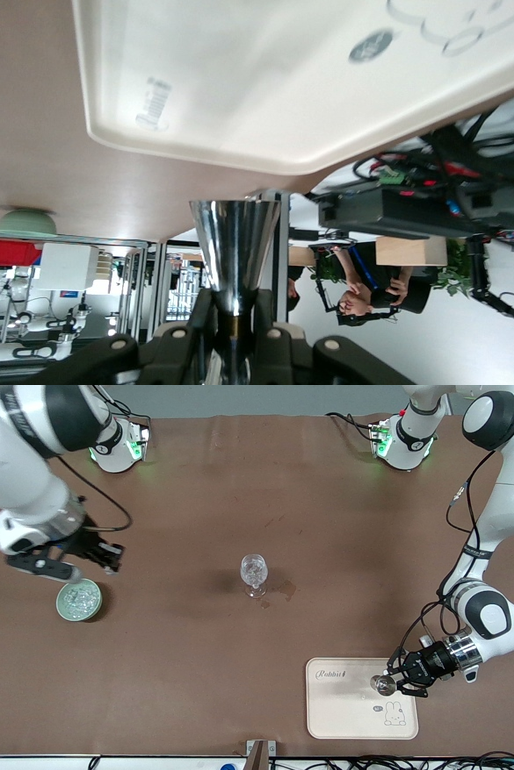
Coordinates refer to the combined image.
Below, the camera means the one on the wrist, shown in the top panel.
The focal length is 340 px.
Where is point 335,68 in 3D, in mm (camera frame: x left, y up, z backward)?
(-46, 73, -200)

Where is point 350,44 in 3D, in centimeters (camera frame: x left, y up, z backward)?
(-4.9, 7.8, -17.9)

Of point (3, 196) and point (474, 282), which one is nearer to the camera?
point (3, 196)

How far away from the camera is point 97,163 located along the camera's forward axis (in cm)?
41.3

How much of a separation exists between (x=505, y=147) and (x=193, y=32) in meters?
0.28

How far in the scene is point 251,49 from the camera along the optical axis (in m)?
0.19

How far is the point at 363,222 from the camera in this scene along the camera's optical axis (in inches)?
18.61

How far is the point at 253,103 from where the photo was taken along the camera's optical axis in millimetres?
248

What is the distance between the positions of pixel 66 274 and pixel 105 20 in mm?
2340

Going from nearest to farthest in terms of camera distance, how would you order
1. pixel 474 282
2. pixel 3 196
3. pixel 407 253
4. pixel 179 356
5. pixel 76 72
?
pixel 179 356, pixel 76 72, pixel 3 196, pixel 474 282, pixel 407 253

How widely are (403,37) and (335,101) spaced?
0.07 meters

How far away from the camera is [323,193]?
511 mm

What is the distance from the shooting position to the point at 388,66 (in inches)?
7.70

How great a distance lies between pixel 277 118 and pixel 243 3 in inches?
4.84

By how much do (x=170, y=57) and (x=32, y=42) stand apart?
0.08 metres

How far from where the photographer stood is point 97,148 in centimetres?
36.2

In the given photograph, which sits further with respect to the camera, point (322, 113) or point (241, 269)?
point (322, 113)

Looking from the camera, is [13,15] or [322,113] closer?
[13,15]

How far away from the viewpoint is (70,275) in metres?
2.13

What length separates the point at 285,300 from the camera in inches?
18.86

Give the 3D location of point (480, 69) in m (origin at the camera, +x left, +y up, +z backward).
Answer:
(-0.127, 0.070, -0.193)

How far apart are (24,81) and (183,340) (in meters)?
0.22

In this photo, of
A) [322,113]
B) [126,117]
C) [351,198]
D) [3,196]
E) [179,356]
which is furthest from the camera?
[3,196]
